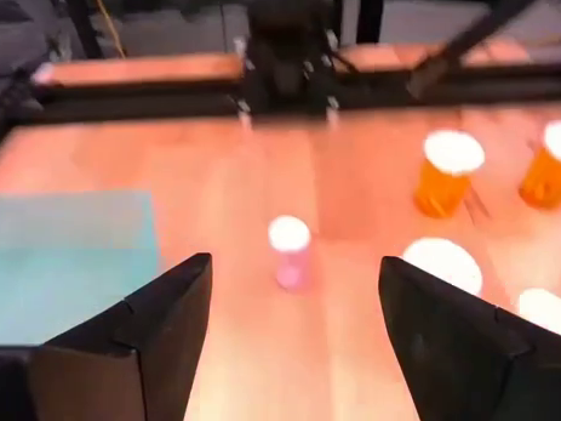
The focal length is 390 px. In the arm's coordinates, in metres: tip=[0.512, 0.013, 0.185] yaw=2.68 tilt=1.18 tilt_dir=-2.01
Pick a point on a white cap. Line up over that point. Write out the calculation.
White cap: at (453, 148)
Spot straight below the gripper: below the picture
Error right in the picture ≈ 0.145 m
Error up in the picture ≈ 0.209 m
Picture right, in the arm's axes = (cos(yaw), sin(yaw)) = (cos(2.68), sin(2.68)) = (-0.895, 0.445)
Picture up, in the arm's axes = (-sin(yaw), cos(yaw)) = (-0.445, -0.895)
Move = error right · picture right + error up · picture up = 0.145 · (-0.895, 0.445) + 0.209 · (-0.445, -0.895) = (-0.223, -0.123) m
New position = tip + move = (0.512, 0.013) + (-0.223, -0.123) = (0.289, -0.110) m
Distance to move = √((-0.223)² + (-0.123)²) = 0.255 m
Lined up before moving (within 0.02 m)? 0.255 ≥ 0.02, so no
